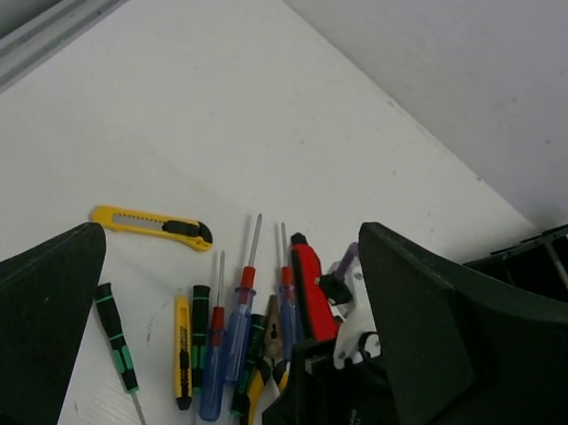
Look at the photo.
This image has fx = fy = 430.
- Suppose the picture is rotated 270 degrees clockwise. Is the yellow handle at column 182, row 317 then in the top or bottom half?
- Bottom
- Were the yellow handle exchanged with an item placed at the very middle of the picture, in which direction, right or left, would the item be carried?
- Left
